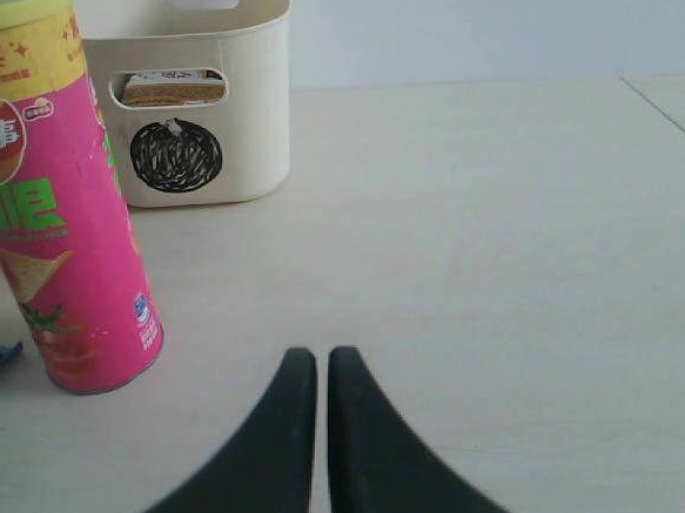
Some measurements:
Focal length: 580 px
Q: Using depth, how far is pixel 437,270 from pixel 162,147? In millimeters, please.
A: 220 mm
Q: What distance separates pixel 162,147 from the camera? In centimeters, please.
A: 42.4 cm
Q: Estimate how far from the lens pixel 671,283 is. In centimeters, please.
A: 38.6 cm
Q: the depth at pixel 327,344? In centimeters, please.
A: 34.8 cm
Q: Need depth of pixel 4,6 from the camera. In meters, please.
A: 0.204 m
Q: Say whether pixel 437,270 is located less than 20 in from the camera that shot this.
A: Yes
